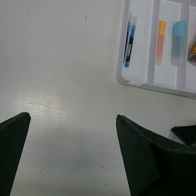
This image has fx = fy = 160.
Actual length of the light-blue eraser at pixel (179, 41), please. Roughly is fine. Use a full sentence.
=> End to end, the light-blue eraser at pixel (179, 41) spans about 12cm.
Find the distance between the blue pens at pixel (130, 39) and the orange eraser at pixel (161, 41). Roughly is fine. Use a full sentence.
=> As the crow flies, the blue pens at pixel (130, 39) to the orange eraser at pixel (161, 41) is 8cm.
